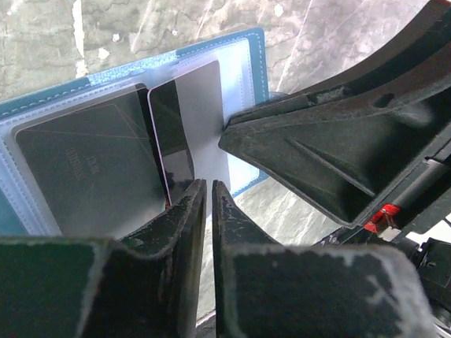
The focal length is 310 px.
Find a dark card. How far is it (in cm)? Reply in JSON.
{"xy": [90, 156], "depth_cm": 12.8}
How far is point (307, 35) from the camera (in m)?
0.212
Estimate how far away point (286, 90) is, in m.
0.216
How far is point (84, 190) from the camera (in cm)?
13.1
